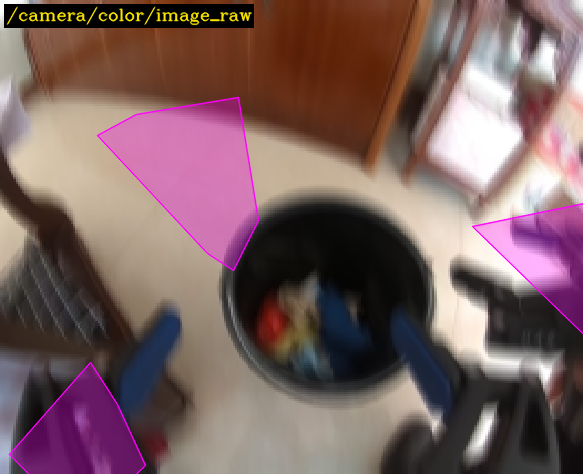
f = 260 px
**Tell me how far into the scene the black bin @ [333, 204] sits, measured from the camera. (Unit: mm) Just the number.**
323

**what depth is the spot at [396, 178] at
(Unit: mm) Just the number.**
728

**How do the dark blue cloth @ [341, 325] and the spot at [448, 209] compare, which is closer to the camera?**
dark blue cloth @ [341, 325]

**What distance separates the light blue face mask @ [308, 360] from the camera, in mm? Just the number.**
378

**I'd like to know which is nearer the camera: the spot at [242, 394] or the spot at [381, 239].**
spot at [381, 239]

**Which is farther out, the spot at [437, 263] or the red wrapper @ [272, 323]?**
spot at [437, 263]

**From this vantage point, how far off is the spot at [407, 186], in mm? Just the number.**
714

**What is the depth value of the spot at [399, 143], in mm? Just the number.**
840

